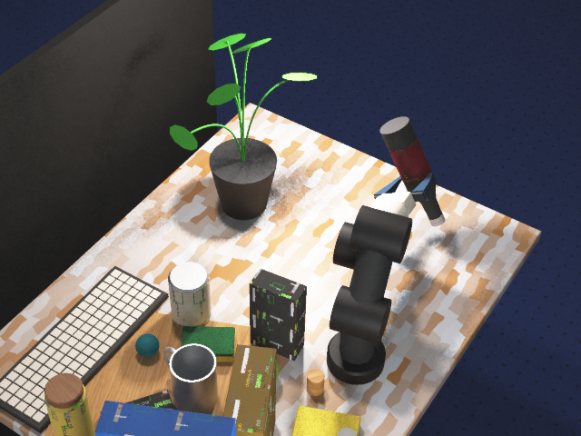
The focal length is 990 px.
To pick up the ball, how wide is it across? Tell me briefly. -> Close to 0.04 m.
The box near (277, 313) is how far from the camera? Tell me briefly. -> Estimated at 1.73 m.
